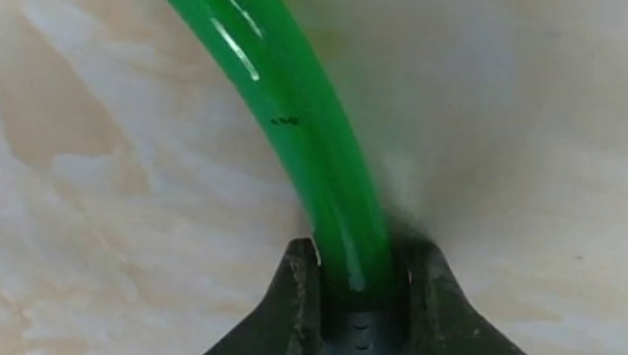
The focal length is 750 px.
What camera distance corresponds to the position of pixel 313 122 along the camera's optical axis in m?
0.116

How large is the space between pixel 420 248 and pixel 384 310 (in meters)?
0.014

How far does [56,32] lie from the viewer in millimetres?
128

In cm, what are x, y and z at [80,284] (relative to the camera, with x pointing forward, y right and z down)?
(19.8, -5.9, 2.8)

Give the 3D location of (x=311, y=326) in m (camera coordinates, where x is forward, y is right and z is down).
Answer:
(0.103, 0.000, 0.020)

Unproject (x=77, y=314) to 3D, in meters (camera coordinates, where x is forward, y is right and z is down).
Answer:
(0.212, -0.064, 0.038)

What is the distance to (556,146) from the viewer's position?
11.7cm

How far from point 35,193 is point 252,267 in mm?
50

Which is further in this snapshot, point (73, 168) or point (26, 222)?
point (26, 222)

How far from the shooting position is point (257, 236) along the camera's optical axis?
16.0cm

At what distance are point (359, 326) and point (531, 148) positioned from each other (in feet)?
0.158

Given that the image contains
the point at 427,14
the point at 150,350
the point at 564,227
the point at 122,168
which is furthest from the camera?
the point at 150,350

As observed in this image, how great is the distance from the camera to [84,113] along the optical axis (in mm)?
143

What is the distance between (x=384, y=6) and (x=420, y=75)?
14mm

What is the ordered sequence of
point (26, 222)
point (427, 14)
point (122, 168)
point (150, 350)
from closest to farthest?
point (427, 14), point (122, 168), point (26, 222), point (150, 350)

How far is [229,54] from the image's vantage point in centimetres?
10.8

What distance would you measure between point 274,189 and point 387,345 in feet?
0.122

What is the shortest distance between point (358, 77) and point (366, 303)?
0.046m

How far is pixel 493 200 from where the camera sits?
0.431ft

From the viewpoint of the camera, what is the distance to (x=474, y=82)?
4.41 inches

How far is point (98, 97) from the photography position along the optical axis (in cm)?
13.8
